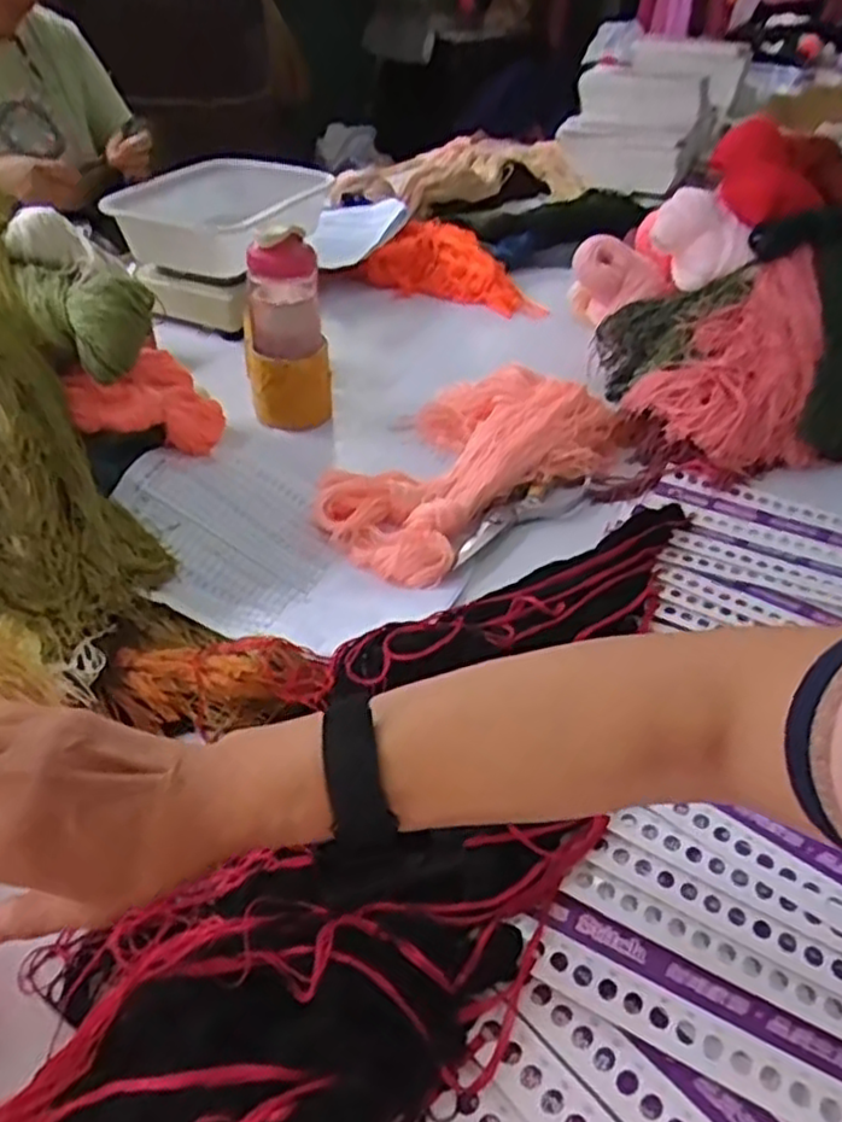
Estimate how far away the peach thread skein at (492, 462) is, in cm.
78.8
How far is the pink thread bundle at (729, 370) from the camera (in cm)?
86.5
